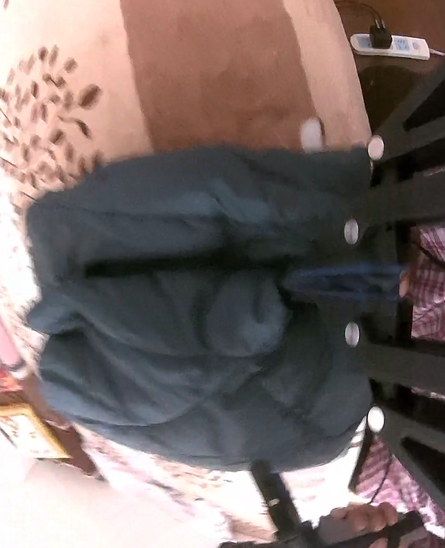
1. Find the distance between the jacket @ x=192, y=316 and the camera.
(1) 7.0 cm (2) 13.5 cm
2
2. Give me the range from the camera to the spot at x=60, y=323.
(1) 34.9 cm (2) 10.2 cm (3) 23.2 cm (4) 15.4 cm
4
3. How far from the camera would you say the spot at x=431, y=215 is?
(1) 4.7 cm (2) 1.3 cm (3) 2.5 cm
1
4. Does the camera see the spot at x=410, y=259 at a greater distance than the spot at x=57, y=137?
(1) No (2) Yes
1
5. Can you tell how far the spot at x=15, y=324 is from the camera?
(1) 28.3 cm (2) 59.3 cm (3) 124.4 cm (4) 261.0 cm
2
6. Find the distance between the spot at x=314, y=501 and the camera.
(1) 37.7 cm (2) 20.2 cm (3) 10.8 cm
1
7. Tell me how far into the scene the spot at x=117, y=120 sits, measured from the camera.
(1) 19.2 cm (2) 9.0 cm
1
